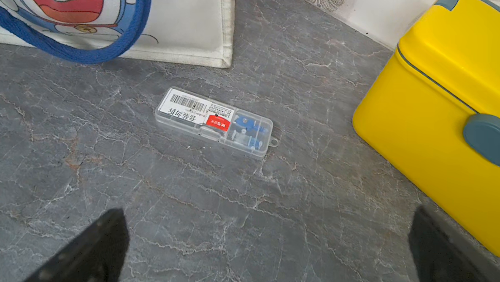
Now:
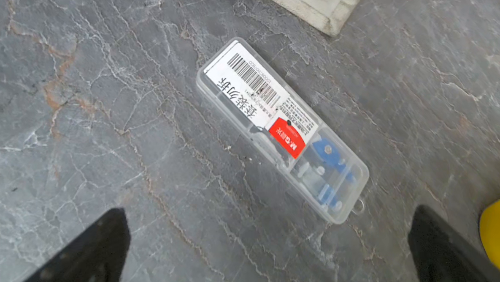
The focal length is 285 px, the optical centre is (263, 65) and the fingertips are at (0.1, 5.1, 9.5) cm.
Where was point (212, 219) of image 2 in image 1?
[192, 186]
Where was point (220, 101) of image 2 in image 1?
[173, 120]
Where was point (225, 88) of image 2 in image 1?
[173, 112]
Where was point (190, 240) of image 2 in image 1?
[183, 201]
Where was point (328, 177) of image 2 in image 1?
[249, 133]
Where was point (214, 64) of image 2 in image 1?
[163, 104]
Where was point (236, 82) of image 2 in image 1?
[178, 107]
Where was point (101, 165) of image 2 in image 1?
[115, 185]
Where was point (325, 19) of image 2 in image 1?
[221, 60]
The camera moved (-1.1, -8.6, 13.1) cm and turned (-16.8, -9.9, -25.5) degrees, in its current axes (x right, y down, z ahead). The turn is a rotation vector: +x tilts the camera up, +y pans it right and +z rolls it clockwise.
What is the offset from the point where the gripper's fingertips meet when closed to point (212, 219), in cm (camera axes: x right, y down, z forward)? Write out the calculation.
In image 1: (192, 186)
Lens distortion: small
Corrected for the turn = (192, 186) rotated by (16.8, 9.9, 25.5) degrees = (221, 69)
Shift in y = 69 - 219 = -150 px
Pixels from centre = 69 - 65 = 4 px
Depth = (focal length * move down - pixels from centre * move ahead) / shift = (285 * (-8.6) - 4 * 13.1) / (-150) = (-2451 - 52.4) / (-150) = -2503.4 / (-150) = 16.7 cm
Right of the camera: about -3.0 cm
Down from the camera: about 8.4 cm
Offset = (right, down, depth) - fingertips = (-3.0, 8.4, 16.7) - (0.1, 5.1, 9.5) = (-3.1, 3.3, 7.2) cm
Is that point where the fingertips would close? no
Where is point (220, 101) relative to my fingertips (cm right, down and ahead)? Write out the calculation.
In image 1: (173, 120)
Lens distortion: small
Corrected for the turn = (173, 120) rotated by (16.8, 9.9, 25.5) degrees = (227, 6)
Shift in y = 6 - 101 = -95 px
Pixels from centre = 6 - 65 = -59 px
Depth = (focal length * move down - pixels from centre * move ahead) / shift = (285 * (-8.6) - (-59) * 13.1) / (-95) = (-2451 - (-772.9)) / (-95) = -1678.1 / (-95) = 17.7 cm
Right of the camera: about -2.6 cm
Down from the camera: about 2.1 cm
Offset = (right, down, depth) - fingertips = (-2.6, 2.1, 17.7) - (0.1, 5.1, 9.5) = (-2.7, -3.0, 8.2) cm
Is that point where the fingertips would close? no
